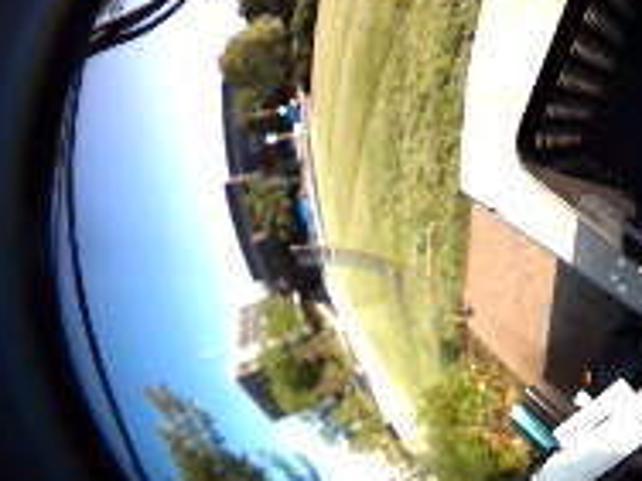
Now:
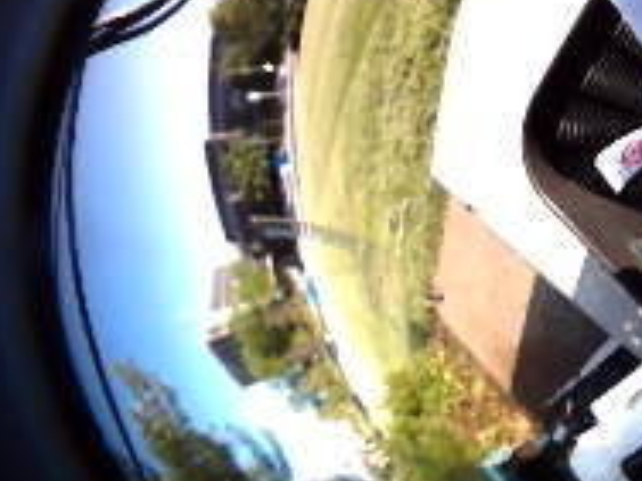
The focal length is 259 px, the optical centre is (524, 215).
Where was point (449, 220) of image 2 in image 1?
[473, 233]
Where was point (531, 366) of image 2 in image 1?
[560, 365]
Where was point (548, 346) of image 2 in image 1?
[576, 342]
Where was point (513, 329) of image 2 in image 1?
[542, 330]
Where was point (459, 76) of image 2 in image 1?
[475, 112]
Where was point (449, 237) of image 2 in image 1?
[474, 250]
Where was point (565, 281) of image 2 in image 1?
[566, 249]
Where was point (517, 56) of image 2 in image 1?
[515, 95]
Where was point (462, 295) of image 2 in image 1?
[491, 304]
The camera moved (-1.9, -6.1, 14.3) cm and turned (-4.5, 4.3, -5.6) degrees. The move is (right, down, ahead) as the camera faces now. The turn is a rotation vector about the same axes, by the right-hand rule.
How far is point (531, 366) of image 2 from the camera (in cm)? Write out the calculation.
In image 1: (560, 365)
Lens distortion: too large to triangulate
Depth: about 135.2 cm
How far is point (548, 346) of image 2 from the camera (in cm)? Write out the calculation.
In image 1: (576, 342)
Lens distortion: too large to triangulate
Depth: about 120.4 cm
